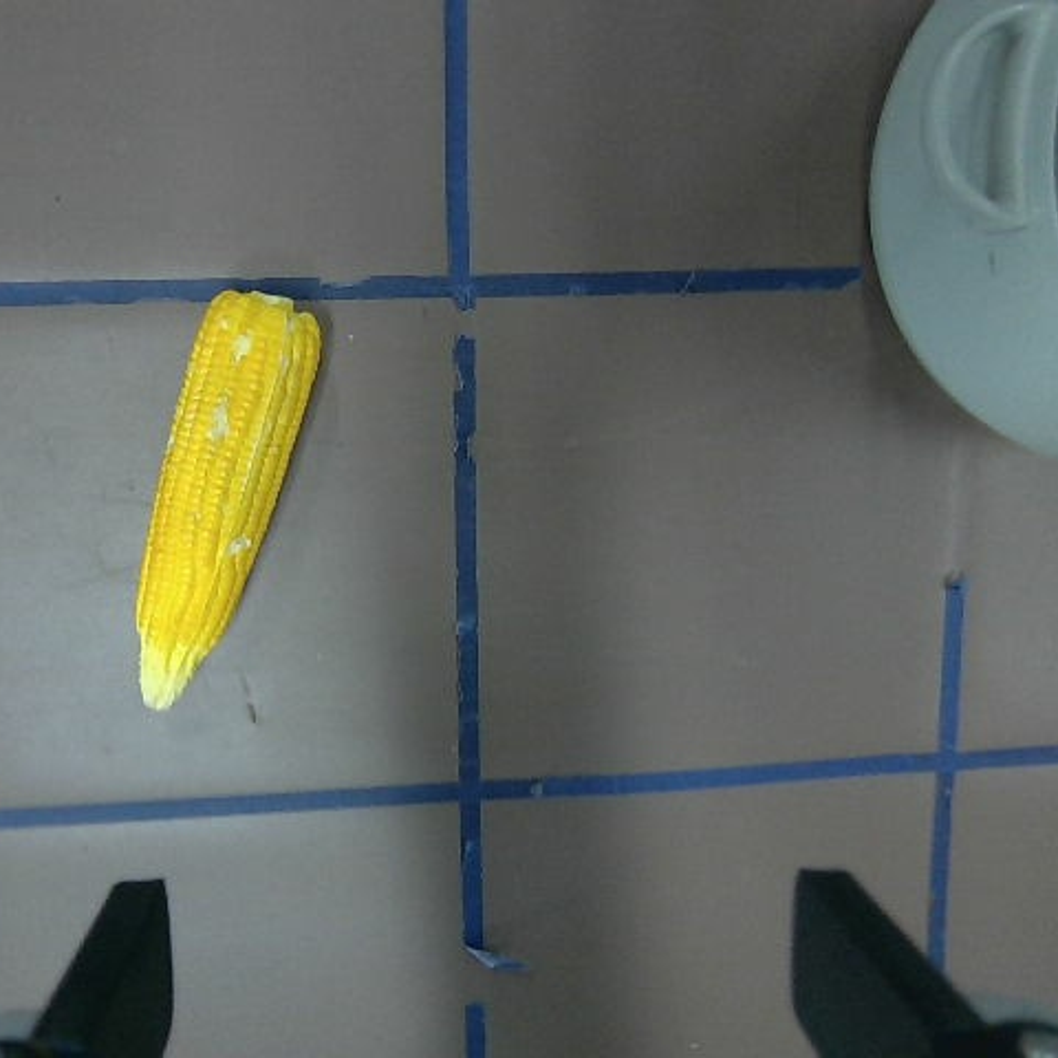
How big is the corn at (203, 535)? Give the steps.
Real span ≈ 17.8 cm
Endpoints: (155, 708), (271, 299)
Span in pixels = √((271 - 155)² + (708 - 299)²) = 425 px
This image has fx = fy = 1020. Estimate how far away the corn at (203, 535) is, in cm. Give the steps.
Depth = focal length · real span / span in pixels = 1020 · 17.8 / 425 = 42.7 cm
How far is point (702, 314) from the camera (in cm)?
44.7
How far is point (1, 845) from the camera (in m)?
0.464
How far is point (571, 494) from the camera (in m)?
0.456
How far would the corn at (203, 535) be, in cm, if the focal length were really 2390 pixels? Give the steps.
Depth = focal length · real span / span in pixels = 2390 · 17.8 / 425 = 100.1 cm
